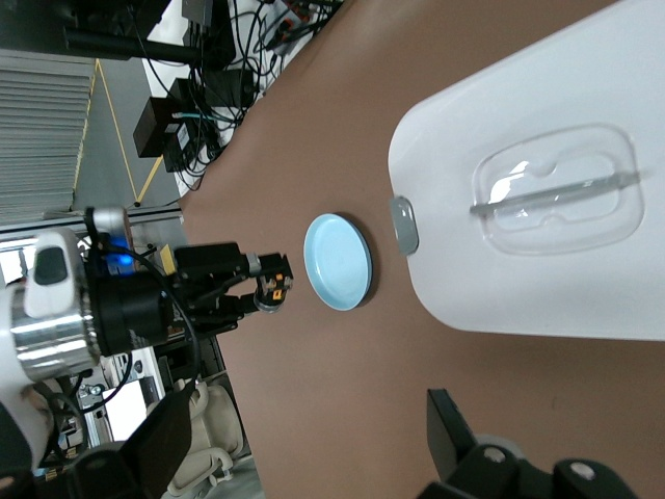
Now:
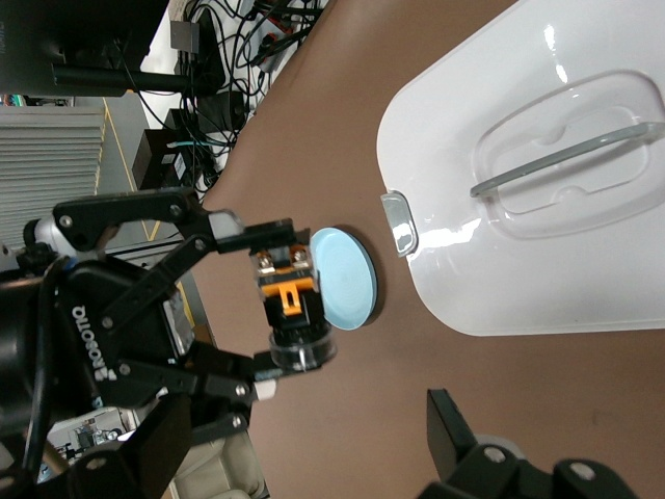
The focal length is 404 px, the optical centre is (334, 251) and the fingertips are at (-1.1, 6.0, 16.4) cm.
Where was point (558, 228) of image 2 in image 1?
[540, 248]
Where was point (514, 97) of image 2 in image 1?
[516, 131]
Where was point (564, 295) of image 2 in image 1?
[539, 304]
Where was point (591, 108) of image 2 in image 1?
[578, 151]
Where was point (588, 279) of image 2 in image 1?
[559, 293]
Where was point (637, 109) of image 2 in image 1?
[614, 159]
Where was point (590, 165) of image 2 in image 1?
[572, 200]
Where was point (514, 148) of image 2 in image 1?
[511, 175]
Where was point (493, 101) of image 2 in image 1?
[497, 131]
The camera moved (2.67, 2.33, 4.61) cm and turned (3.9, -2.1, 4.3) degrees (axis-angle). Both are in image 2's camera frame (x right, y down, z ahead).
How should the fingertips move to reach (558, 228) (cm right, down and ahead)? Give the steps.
Same point in image 1: (540, 248)
Lens distortion: small
Corrected for the turn = (540, 248) rotated by (-3.9, 2.1, -4.3) degrees = (559, 259)
Parallax in y = 259 - 228 = 31 px
Pixels from centre = 259 - 251 = 8 px
Depth = (focal length · move down - pixels from centre · move ahead) / parallax = (404 · 2.33 - 8 · 4.61) / 31 = (941.32 - 36.88) / 31 = 904.44 / 31 = 29.2 cm
Right of the camera = (x - centre x) · depth / focal length = (558 - 334) · 29.2 / 404 = 16.2 cm
Down from the camera = (y - centre y) · depth / focal length = (228 - 251) · 29.2 / 404 = -1.7 cm
From the fingertips = (right, down, depth) - fingertips = (16.2, -1.7, 29.2) - (-1.1, 6.0, 16.4) = (17.3, -7.7, 12.8) cm
Between the fingers? no
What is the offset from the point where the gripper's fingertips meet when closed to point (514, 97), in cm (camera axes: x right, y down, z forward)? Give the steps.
Same point in image 1: (516, 131)
Lens distortion: small
Corrected for the turn = (516, 131) rotated by (-3.9, 2.1, -4.3) degrees = (522, 145)
Parallax in y = 145 - 97 = 48 px
Pixels from centre = 145 - 251 = -106 px
Depth = (focal length · move down - pixels from centre · move ahead) / parallax = (404 · 2.33 - (-106) · 4.61) / 48 = (941.32 - (-488.66)) / 48 = 1429.98 / 48 = 29.8 cm
Right of the camera ≈ 13.4 cm
Down from the camera ≈ -11.5 cm
From the fingertips = (right, down, depth) - fingertips = (13.4, -11.5, 29.8) - (-1.1, 6.0, 16.4) = (14.5, -17.5, 13.4) cm
Between the fingers? no
